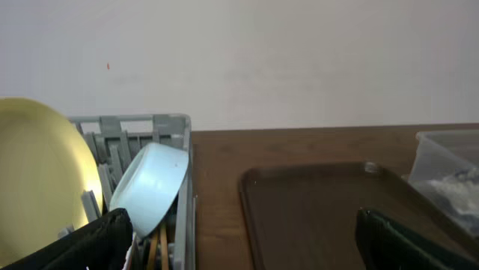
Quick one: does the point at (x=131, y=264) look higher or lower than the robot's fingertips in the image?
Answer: lower
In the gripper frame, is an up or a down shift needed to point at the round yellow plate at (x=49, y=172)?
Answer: down
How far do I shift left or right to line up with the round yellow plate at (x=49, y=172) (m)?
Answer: 0.234 metres left
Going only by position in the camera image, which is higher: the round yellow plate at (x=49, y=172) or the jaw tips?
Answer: the round yellow plate at (x=49, y=172)
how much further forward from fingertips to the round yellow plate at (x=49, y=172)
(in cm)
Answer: 17.2 centimetres
